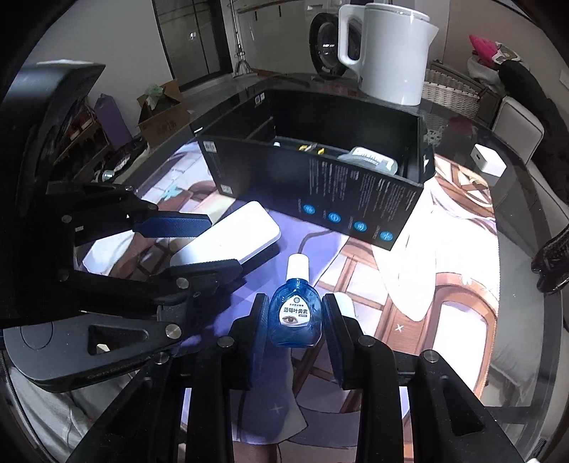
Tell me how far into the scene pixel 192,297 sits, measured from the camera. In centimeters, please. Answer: I'd estimate 9.9 cm.
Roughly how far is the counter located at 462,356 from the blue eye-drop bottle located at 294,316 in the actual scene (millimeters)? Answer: That's roughly 140 mm.
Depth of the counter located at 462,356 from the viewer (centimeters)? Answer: About 11.6 cm.
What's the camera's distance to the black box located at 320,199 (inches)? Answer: 6.2 in from the camera.
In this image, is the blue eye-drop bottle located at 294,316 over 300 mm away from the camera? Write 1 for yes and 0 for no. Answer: 0
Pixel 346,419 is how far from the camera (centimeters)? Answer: 10.7 cm, roughly.
